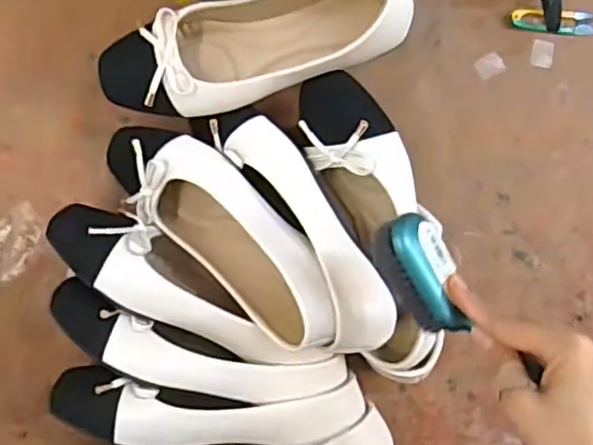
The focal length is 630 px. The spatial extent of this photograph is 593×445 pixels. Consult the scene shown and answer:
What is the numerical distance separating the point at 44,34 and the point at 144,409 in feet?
1.114

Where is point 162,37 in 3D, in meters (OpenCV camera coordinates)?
(-0.107, -0.148, 0.496)

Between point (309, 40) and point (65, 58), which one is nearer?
point (309, 40)

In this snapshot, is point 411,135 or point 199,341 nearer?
point 199,341

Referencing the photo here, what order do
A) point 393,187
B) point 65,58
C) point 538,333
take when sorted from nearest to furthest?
point 538,333 → point 393,187 → point 65,58

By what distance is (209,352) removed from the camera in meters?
0.536

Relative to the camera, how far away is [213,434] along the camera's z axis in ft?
1.731

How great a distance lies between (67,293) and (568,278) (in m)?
0.469

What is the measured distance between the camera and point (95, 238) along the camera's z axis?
0.511m

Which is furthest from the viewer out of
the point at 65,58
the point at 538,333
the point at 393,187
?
the point at 65,58

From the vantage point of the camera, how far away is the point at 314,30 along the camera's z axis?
1.658 feet

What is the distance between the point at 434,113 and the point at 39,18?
378 mm

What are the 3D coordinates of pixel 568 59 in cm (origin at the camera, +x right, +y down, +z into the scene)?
(28.0, -16.7, 62.0)

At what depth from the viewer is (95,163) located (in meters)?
0.594

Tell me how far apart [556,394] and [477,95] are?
34.6cm

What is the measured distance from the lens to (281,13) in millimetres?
500

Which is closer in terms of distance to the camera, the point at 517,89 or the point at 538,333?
the point at 538,333

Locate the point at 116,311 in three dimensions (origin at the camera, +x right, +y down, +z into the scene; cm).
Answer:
(-14.3, 7.0, 52.4)

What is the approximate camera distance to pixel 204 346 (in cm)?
53.7

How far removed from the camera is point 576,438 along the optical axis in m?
0.334

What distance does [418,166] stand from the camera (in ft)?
1.973

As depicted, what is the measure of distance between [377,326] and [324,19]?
248mm

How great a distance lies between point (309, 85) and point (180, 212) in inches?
6.70
